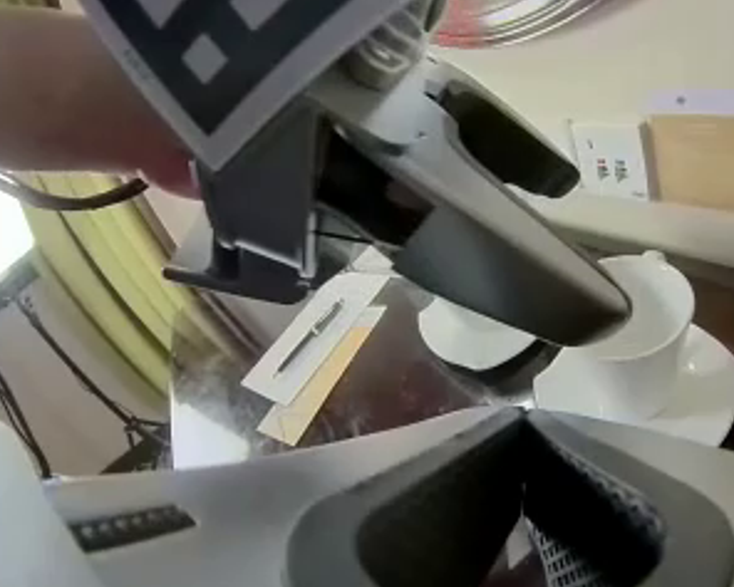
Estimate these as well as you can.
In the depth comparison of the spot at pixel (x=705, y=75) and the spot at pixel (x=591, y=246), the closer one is the spot at pixel (x=705, y=75).
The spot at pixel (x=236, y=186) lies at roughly 12.2 cm from the camera.
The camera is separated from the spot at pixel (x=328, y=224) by 12.6 cm.
